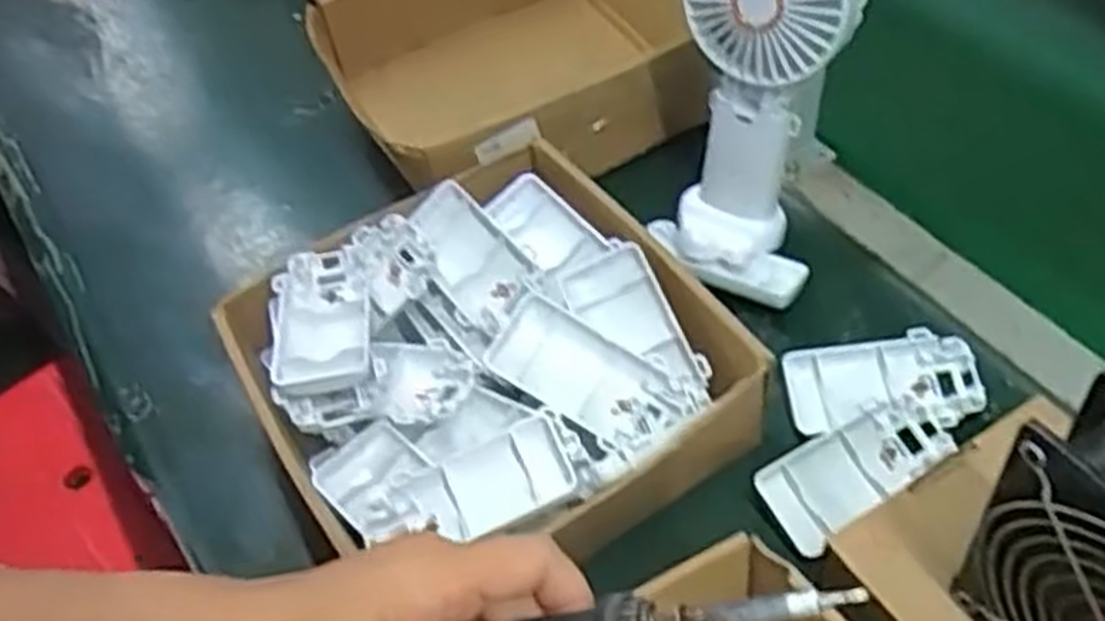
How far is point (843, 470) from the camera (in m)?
0.480
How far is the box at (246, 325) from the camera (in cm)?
50.6
